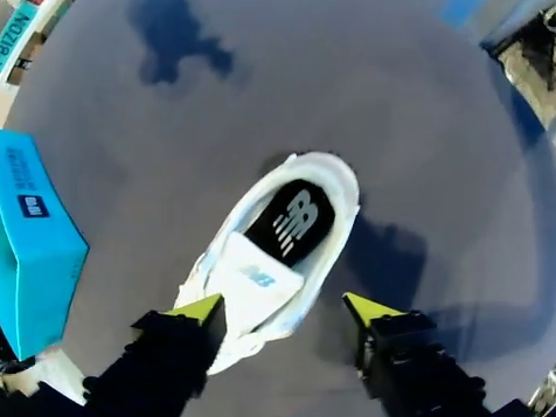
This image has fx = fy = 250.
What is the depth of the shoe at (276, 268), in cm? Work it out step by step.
Real span ≈ 8.9 cm
Endpoints: (220, 229), (316, 295)
Span in pixels = √((316 - 220)² + (295 - 229)²) = 116 px
Distance from the camera = focal length · real span / span in pixels = 250 · 8.9 / 116 = 19.2 cm
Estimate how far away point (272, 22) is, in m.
0.274
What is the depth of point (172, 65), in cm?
28.6
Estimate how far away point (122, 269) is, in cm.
29.0
